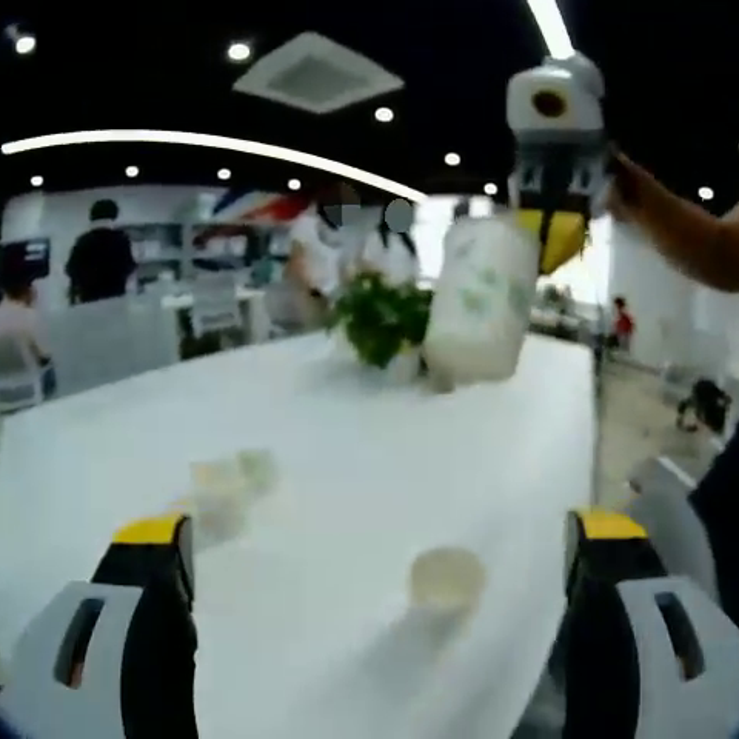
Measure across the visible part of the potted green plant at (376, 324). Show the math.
Physical span ≈ 23.4 cm
Opposite edges: (367, 364), (387, 281)
Apparent span = √((387 − 367)² + (364 − 281)²) = 85 px
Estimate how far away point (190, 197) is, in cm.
425.4
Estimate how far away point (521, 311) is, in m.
0.16
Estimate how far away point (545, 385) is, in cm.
99.0
